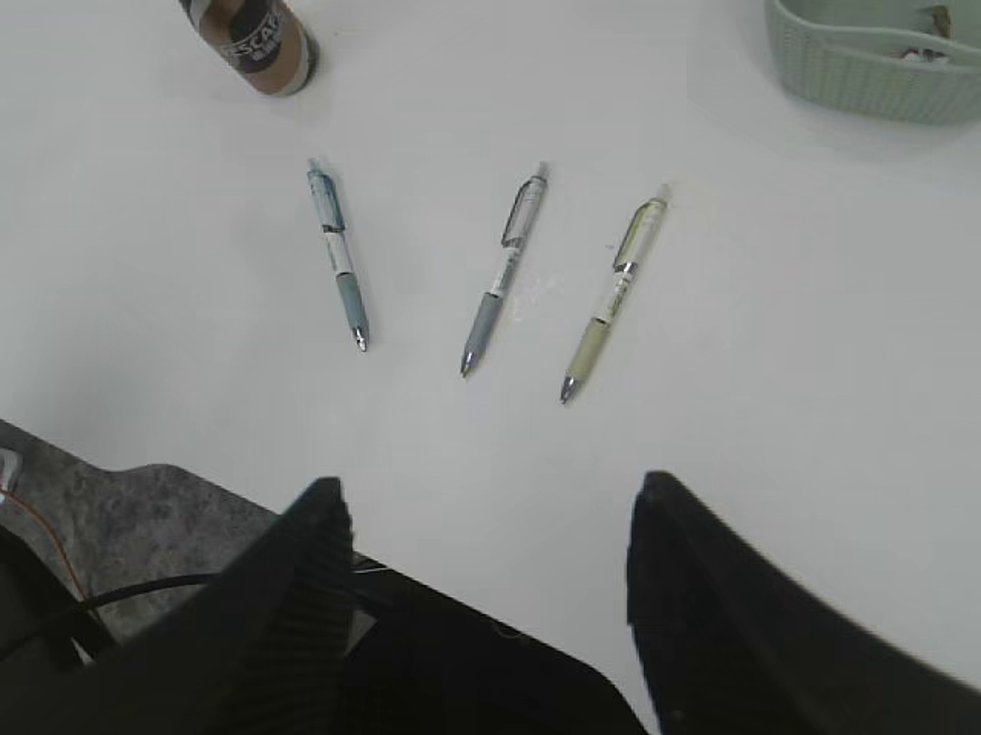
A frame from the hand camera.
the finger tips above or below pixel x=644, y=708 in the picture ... above
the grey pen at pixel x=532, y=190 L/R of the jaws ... right
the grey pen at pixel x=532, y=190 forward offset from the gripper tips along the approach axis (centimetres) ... 38
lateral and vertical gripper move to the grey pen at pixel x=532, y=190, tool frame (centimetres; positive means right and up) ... 4, -4
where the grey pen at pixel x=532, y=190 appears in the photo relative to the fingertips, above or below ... above
